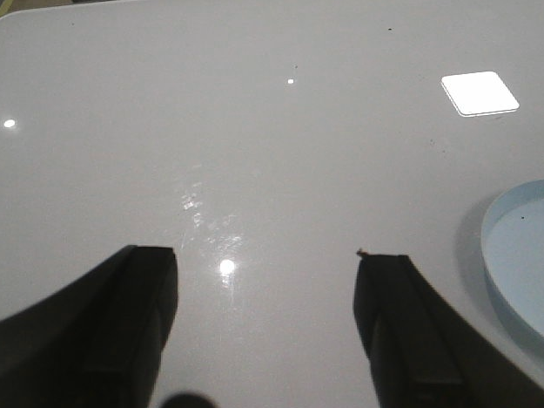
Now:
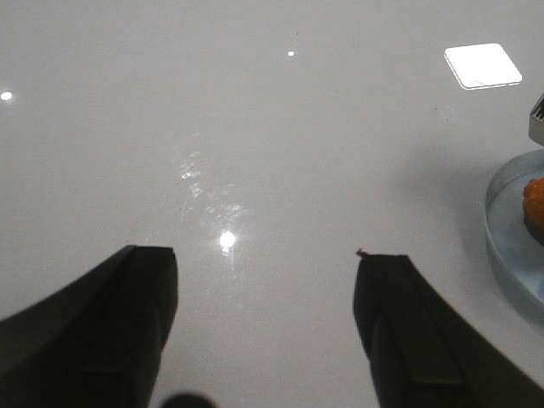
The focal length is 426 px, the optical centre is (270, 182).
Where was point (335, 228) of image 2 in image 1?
[334, 259]
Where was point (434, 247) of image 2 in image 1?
[433, 278]
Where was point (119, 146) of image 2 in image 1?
[122, 177]
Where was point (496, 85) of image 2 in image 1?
[494, 113]
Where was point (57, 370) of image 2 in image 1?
on the gripper
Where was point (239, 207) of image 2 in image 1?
[240, 238]
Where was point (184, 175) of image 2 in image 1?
[185, 205]
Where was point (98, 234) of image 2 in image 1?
hidden
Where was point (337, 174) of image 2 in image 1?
[336, 204]
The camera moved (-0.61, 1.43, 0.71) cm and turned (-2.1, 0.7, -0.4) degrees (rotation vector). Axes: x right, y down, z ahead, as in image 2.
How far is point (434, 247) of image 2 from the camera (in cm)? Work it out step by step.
Match in image 1: (433, 278)
Lens distortion: small
With the camera's turn undone = (433, 278) rotated by (2.1, -0.7, 0.4) degrees = (425, 262)
Disparity in y = 262 - 247 = 15 px
Pixels from centre = 262 - 182 = 80 px
Depth = (focal length * move down - pixels from centre * move ahead) / disparity = (426 * 1.43 - 80 * 0.71) / 15 = (609.18 - 56.8) / 15 = 552.38 / 15 = 36.8 cm
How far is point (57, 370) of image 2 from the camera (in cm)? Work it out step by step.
Match in image 1: it moves with the camera, so can't triangulate
Depth by eye ≈ 6.9 cm
